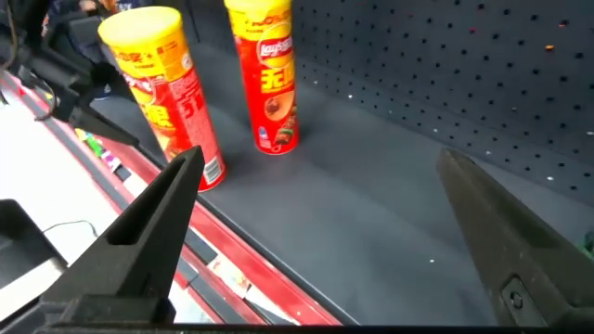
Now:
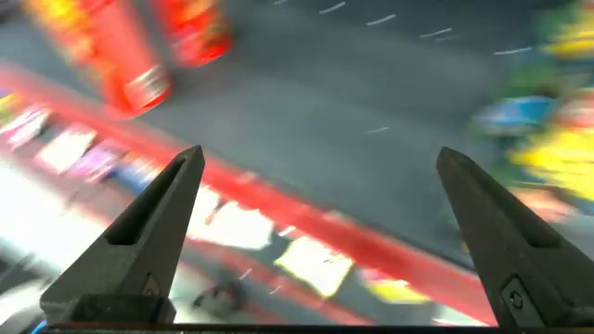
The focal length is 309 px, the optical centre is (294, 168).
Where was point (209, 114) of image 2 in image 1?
[268, 209]
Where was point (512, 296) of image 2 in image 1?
on the gripper
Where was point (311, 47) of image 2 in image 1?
[376, 155]
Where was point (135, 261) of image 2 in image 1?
on the gripper
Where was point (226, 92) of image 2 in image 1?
[289, 188]
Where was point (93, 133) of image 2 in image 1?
hidden
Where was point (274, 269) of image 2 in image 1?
out of view
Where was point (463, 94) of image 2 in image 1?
hidden
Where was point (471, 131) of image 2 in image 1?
hidden
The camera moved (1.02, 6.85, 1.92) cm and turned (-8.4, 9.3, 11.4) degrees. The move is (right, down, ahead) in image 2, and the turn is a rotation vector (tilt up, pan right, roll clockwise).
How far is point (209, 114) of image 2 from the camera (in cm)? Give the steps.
Same point in image 1: (268, 209)
Lens distortion: small
Corrected for the turn = (268, 209) rotated by (8.4, -9.3, -11.4) degrees = (221, 174)
Shift in y = 174 - 114 = 60 px
Pixels from centre = 174 - 168 = 6 px
Depth = (focal length * move down - pixels from centre * move ahead) / shift = (309 * 6.85 - 6 * 1.92) / 60 = (2116.65 - 11.52) / 60 = 2105.13 / 60 = 35.1 cm
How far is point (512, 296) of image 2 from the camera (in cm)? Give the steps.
Same point in image 1: it moves with the camera, so can't triangulate
Depth by eye ~ 8.1 cm
